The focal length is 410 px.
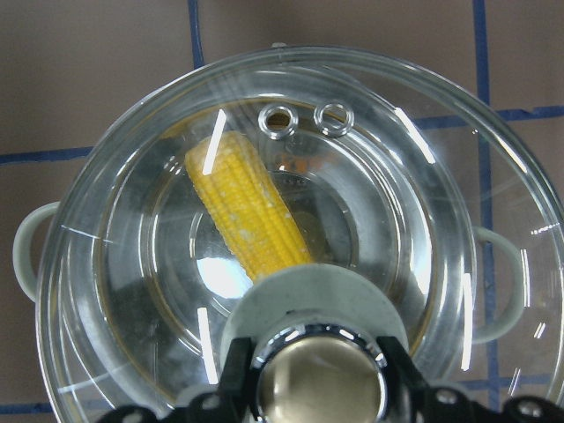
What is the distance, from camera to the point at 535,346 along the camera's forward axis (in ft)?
1.191

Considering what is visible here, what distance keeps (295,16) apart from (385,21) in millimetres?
76

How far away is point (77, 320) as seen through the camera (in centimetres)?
23.5

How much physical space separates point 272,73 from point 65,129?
23.9cm

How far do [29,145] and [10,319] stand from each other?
165 mm

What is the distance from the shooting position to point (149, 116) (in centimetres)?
22.6

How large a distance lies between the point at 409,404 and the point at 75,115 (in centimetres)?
36.2

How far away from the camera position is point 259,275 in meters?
0.246

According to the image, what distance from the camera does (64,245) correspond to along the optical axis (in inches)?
9.07

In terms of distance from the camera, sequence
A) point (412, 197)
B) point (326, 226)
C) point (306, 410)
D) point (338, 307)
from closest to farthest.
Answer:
point (306, 410)
point (338, 307)
point (412, 197)
point (326, 226)

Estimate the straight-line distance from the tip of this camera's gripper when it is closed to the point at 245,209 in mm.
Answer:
120

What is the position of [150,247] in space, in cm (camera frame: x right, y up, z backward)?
(-8.7, -2.3, -26.6)

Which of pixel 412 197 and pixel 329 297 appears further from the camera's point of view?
pixel 412 197

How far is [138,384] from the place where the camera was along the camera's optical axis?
246 millimetres

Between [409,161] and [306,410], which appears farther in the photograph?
[409,161]

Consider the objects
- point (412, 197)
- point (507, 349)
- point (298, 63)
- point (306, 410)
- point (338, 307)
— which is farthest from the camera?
point (507, 349)

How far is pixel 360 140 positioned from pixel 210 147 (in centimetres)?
9.0

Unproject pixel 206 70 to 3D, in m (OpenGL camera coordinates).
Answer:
(-0.041, 0.076, -0.220)

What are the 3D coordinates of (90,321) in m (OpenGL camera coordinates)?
(-0.113, -0.064, -0.240)

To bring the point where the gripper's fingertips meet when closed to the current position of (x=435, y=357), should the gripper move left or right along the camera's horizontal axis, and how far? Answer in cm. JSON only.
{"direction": "right", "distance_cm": 7.6}

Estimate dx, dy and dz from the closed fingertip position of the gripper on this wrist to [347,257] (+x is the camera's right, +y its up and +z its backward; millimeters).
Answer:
(34, 24, -136)

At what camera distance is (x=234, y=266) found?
0.285 meters

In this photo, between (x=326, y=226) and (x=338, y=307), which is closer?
(x=338, y=307)

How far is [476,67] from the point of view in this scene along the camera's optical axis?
0.345m

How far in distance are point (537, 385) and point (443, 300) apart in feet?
0.696

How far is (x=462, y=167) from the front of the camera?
35.2cm

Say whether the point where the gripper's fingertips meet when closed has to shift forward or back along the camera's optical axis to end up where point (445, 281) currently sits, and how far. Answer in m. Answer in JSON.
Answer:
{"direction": "forward", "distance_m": 0.079}
